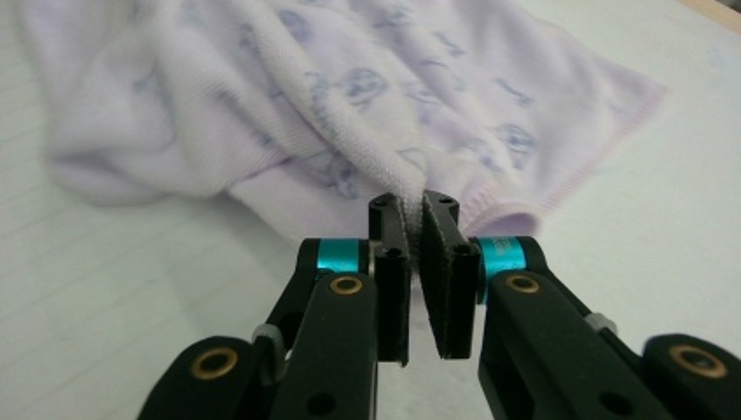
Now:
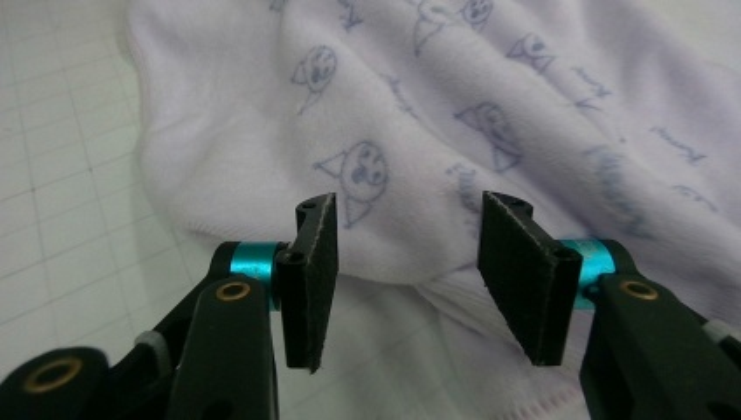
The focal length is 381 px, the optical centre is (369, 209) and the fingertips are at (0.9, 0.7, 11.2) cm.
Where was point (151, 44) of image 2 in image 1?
[41, 25]
